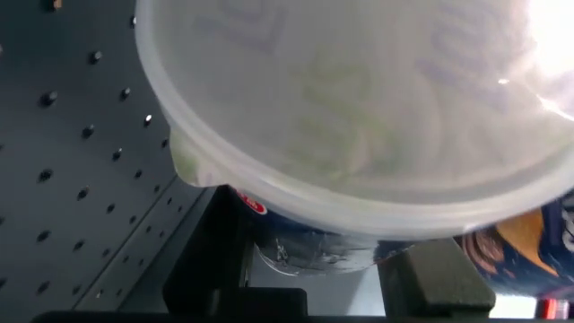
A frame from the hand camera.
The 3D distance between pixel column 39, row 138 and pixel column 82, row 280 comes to 0.096 m.
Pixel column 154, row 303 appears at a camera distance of 0.224 m.
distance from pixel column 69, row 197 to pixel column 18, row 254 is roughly 0.029 m
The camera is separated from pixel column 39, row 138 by 0.116 m.
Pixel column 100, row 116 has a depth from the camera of 0.137 m.
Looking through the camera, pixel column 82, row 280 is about 0.170 m away.
